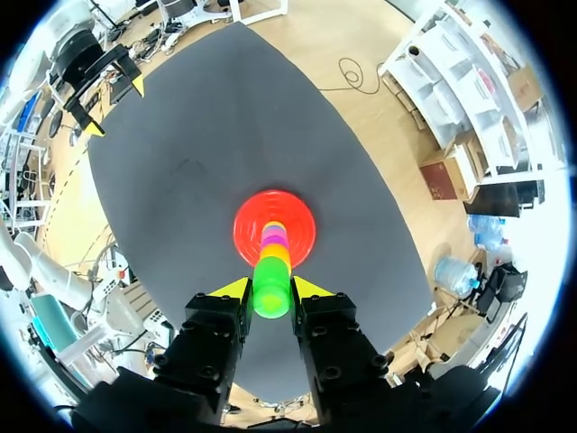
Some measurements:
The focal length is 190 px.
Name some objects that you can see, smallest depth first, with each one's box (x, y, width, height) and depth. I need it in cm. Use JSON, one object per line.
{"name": "red plate", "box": [234, 189, 82, 79], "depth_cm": 38.8}
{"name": "brown cardboard box", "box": [382, 72, 20, 23], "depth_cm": 108.9}
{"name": "brown cardboard box", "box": [396, 91, 20, 21], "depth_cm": 109.4}
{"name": "brown cardboard box", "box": [411, 109, 16, 22], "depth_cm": 110.5}

